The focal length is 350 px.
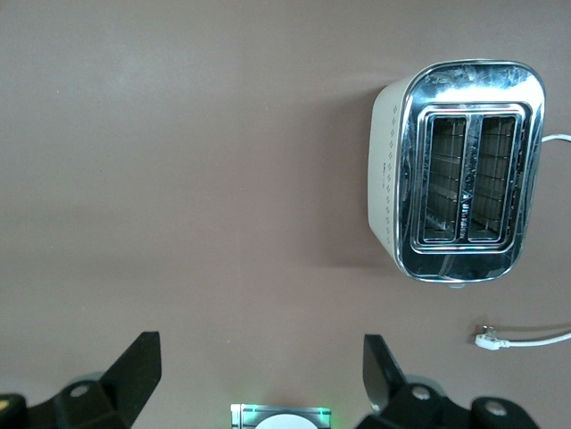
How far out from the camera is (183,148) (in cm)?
55.5

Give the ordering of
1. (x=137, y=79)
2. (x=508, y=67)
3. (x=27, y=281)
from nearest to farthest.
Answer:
(x=508, y=67), (x=137, y=79), (x=27, y=281)

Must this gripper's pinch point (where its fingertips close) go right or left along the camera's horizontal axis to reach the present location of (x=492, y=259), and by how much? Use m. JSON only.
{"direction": "right", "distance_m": 0.250}

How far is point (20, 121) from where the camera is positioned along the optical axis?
548mm

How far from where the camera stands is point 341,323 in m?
0.626

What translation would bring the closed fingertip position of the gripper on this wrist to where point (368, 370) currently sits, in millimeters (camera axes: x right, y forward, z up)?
(44, -25, -3)

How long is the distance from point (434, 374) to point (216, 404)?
0.424 metres

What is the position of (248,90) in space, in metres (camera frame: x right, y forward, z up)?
(-0.061, 0.532, 0.193)

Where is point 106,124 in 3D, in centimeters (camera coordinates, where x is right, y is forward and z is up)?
(-28.9, 54.7, 14.6)

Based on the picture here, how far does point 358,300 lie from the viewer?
0.615m

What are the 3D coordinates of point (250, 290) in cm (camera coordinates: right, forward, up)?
(-6.7, 61.3, -13.1)

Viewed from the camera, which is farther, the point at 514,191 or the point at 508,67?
the point at 514,191

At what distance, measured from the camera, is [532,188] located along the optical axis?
38.1 cm

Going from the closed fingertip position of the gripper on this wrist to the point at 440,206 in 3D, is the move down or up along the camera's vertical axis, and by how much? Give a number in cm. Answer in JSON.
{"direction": "up", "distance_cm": 7.1}

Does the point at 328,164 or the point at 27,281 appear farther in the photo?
the point at 27,281

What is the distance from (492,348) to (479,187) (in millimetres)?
346

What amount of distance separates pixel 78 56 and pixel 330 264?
0.519m

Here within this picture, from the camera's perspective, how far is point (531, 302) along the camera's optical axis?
612 millimetres

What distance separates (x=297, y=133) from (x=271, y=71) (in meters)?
0.101

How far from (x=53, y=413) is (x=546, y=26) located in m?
0.693

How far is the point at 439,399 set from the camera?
0.331 feet

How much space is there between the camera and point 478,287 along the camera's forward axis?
0.606 metres

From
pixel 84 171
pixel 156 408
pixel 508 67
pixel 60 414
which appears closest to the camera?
pixel 60 414

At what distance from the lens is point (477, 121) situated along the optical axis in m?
0.364

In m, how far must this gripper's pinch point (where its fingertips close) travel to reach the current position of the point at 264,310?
0.473

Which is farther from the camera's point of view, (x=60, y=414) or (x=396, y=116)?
(x=396, y=116)

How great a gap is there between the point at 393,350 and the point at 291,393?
21.4 cm
